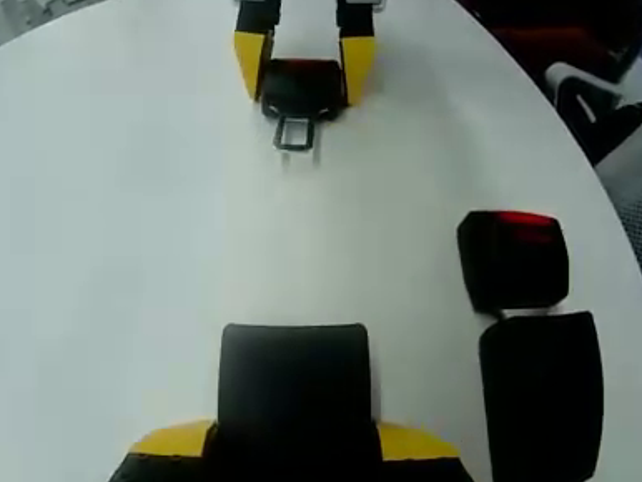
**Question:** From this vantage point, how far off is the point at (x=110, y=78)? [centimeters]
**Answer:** Maybe 25.5 centimeters.

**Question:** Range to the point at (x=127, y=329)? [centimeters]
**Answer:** 13.8 centimeters or so.

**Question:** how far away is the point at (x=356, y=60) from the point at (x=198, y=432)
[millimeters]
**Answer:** 213 millimeters

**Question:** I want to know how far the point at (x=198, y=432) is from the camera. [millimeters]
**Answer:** I'd say 88 millimeters.

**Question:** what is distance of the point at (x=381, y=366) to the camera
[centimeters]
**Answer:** I'd estimate 13.7 centimeters.

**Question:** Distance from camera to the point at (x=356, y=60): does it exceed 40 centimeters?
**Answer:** No.

